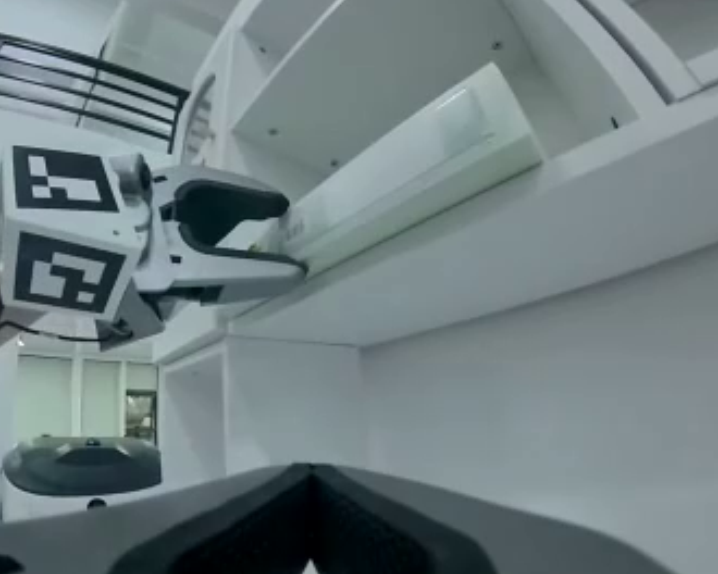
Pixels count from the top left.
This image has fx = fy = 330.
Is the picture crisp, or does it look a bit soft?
It looks a bit soft, with fine details slightly blurred.
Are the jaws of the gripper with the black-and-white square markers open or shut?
Open
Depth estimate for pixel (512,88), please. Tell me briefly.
Pixel (512,88) is at a depth of 16.1 inches.
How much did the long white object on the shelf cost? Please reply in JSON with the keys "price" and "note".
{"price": null, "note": "The photo doesn't show what it cost, so I can't tell."}
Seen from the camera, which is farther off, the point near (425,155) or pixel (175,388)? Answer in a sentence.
Of the point near (425,155) and pixel (175,388), the one with the larger depth is pixel (175,388).
